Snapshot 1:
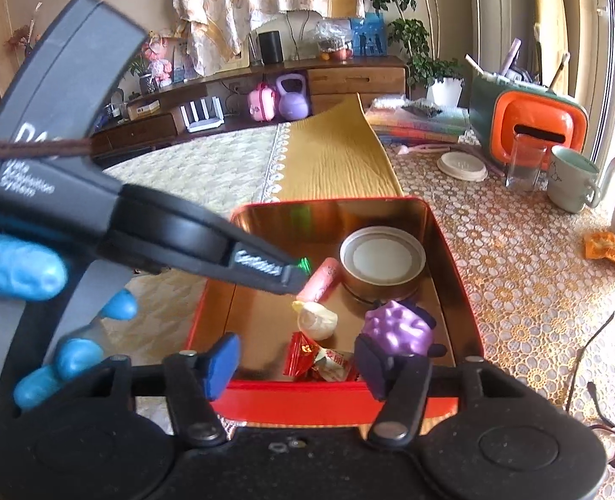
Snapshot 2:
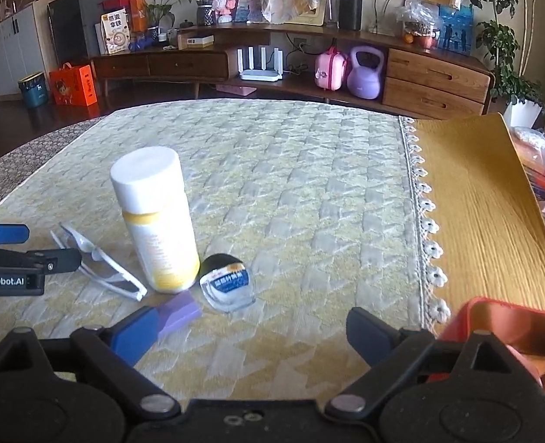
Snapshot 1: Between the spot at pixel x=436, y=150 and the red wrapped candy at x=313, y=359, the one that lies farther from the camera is the spot at pixel x=436, y=150.
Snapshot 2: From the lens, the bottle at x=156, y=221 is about 18.9 centimeters away.
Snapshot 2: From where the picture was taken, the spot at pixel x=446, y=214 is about 31.7 centimeters away.
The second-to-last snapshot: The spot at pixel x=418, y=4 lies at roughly 120.9 centimeters from the camera.
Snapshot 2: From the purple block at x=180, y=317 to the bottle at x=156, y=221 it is 6.8 centimeters.
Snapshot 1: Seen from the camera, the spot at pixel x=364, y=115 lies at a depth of 52.3 centimeters.
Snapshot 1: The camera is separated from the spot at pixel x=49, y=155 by 6.0 centimeters.
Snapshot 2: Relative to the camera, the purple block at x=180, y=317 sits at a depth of 20.7 centimeters.
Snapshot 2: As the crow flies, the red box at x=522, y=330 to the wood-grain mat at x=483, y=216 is 18.6 centimeters.
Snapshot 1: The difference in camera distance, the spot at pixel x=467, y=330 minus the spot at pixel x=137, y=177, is -37.0 centimeters.
